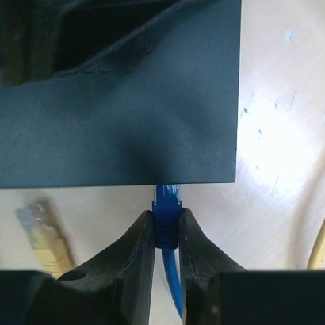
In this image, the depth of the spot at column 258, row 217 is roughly 16.3 cm.
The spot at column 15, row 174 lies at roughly 11.8 cm from the camera.
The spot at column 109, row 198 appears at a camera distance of 16.0 cm.
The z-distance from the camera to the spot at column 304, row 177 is 15.8 cm.
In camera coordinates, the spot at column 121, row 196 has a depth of 15.9 cm.
